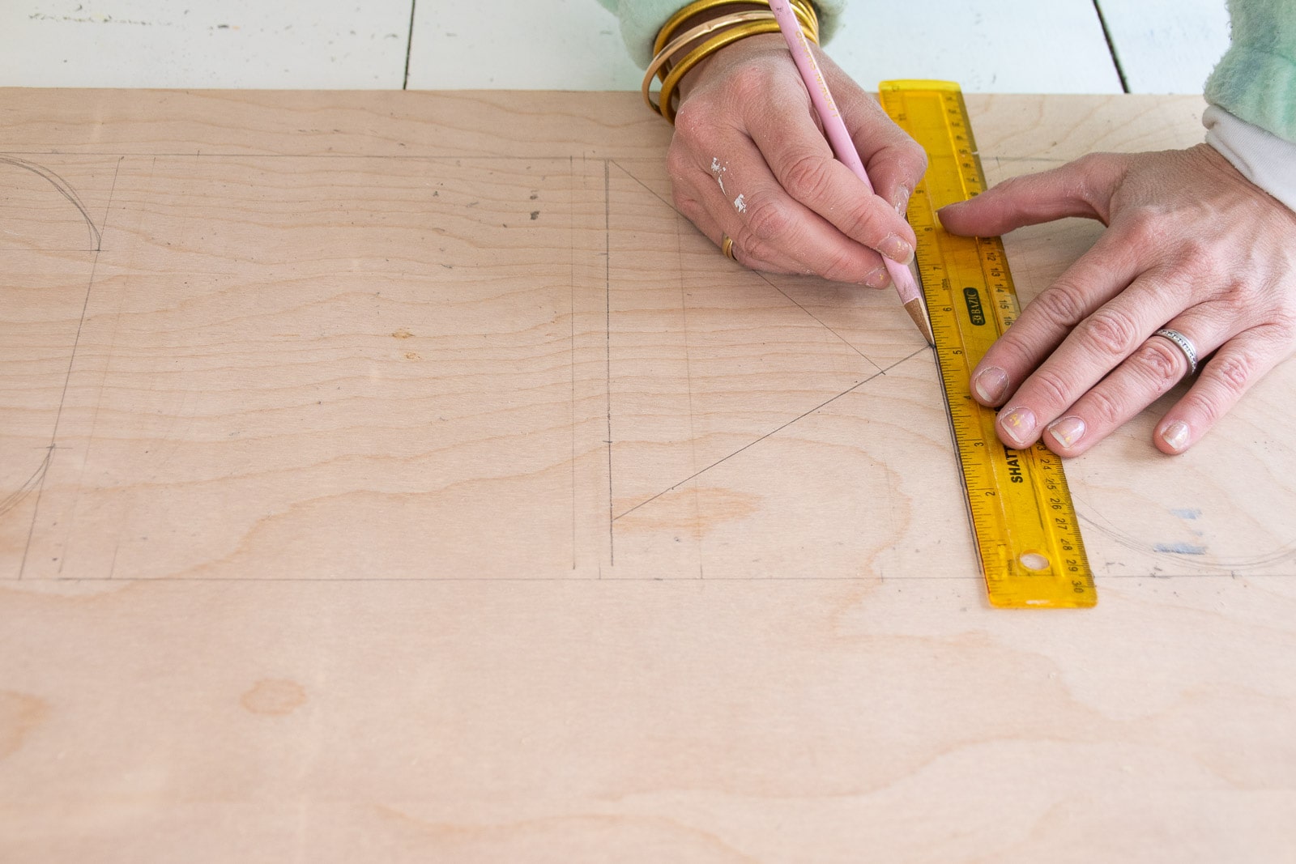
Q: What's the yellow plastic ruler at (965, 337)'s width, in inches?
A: 1.6 in
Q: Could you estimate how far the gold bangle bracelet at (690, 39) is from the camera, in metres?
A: 0.561 m
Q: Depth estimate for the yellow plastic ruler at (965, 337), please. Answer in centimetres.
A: 53.6 cm
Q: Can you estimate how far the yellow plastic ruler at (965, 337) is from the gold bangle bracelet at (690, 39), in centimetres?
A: 18.9 cm
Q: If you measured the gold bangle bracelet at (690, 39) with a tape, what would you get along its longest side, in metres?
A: 0.071 m
